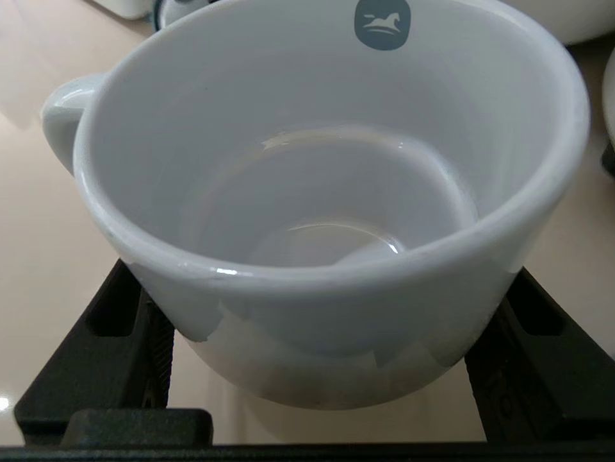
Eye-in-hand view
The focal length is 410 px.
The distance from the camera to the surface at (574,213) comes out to 18.0 centimeters.
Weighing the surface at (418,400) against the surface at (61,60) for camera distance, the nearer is the surface at (418,400).
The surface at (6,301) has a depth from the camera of 16.4 centimeters.
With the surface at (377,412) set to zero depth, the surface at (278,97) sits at -2.9 centimeters.
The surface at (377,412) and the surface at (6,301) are 15.4 centimeters apart.
